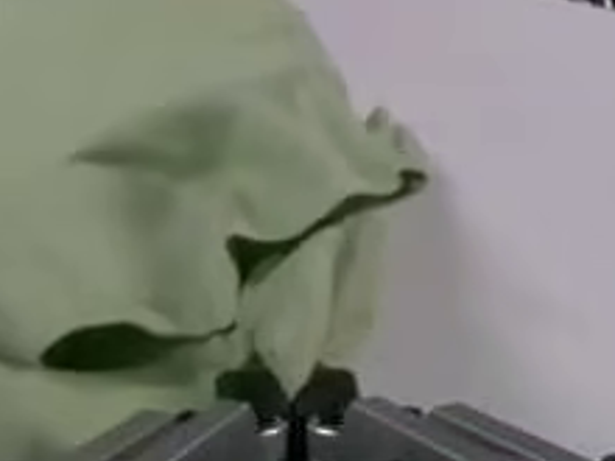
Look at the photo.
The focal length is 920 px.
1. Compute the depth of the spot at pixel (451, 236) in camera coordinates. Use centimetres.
36.5 cm
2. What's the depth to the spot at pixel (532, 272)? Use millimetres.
358 mm
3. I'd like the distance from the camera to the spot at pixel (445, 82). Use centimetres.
46.4 cm
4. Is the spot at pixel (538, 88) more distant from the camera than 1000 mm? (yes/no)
no
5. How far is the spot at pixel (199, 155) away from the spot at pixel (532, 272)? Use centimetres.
13.8 cm
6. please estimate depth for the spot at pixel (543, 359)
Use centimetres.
32.2 cm
